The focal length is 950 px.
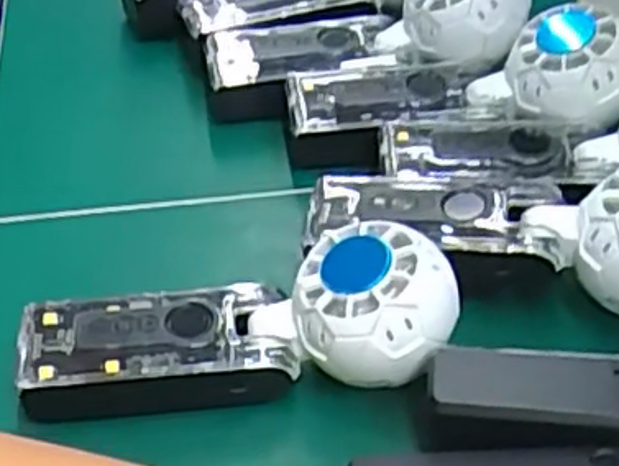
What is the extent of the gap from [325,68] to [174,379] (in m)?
0.20

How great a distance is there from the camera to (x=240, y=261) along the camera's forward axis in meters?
0.45

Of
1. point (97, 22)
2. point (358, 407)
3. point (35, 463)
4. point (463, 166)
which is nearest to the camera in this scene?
point (35, 463)

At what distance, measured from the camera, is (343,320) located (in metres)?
0.34

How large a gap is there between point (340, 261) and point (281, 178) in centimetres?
12.7

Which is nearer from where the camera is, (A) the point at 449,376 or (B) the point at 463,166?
(A) the point at 449,376

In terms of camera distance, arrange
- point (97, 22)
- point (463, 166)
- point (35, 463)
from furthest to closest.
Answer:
point (97, 22) → point (463, 166) → point (35, 463)

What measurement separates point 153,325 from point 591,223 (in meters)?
0.18

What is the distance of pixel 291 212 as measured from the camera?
0.46 m

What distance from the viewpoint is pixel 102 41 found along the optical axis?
2.500ft

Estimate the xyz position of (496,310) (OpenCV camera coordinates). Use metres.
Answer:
(0.080, 0.034, 0.410)

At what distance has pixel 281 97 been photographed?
494mm

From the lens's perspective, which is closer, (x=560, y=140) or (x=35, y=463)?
(x=35, y=463)

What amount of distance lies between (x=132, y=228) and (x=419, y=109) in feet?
0.49

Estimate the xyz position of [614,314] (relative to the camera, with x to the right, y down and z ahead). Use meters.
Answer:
(0.126, 0.034, 0.398)

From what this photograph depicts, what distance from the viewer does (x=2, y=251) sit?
464 mm

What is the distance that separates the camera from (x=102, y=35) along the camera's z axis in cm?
76.2

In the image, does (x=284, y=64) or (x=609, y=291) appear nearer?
(x=609, y=291)

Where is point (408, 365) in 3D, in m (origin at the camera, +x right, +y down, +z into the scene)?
(0.036, 0.049, 0.351)

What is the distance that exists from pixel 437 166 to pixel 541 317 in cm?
8.2

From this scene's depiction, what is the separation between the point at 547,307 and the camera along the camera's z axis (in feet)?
1.33

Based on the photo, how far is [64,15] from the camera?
2.554 feet

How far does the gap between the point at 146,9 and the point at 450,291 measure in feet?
0.91
